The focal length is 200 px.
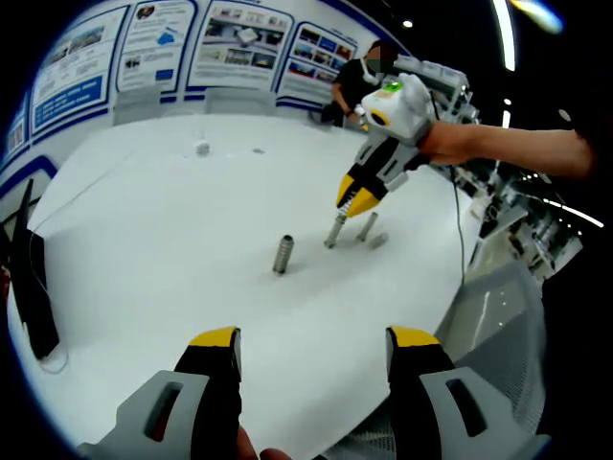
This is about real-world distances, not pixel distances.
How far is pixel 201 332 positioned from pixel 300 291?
5.00 inches

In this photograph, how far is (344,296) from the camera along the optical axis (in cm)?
25.6

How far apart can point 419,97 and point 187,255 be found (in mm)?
331

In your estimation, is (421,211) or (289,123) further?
(289,123)

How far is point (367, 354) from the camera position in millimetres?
200

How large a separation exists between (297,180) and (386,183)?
271mm

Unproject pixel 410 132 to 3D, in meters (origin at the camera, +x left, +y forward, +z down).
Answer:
(-0.115, 0.191, -0.117)

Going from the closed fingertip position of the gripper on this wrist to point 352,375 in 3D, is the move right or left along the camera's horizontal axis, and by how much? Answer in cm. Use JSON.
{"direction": "right", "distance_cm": 4.3}

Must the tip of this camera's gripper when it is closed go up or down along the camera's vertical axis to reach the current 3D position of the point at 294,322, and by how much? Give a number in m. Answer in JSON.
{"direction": "down", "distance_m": 0.038}

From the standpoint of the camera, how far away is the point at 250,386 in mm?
143

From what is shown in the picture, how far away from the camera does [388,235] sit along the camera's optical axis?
375 mm

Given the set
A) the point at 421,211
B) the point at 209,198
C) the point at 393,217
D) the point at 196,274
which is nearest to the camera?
the point at 196,274

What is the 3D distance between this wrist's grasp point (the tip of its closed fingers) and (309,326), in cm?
10.6

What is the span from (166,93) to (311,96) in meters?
1.75

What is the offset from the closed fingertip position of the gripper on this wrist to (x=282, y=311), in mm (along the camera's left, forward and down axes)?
(34, 100, 28)

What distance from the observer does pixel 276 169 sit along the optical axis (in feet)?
1.58

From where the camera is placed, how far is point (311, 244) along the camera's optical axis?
1.030ft

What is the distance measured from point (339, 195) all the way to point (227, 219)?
0.17m

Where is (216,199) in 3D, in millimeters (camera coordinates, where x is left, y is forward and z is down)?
(163, 329, -62)

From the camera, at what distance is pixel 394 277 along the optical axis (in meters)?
0.31

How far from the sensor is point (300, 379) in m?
0.16

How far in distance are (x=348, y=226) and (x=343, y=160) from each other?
41.1cm

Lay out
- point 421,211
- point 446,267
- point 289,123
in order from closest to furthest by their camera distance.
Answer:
1. point 446,267
2. point 421,211
3. point 289,123

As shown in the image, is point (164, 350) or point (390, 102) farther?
point (390, 102)

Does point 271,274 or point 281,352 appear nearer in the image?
point 281,352

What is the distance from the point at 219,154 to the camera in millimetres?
466

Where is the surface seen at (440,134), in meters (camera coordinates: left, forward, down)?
(-0.169, 0.200, -0.130)
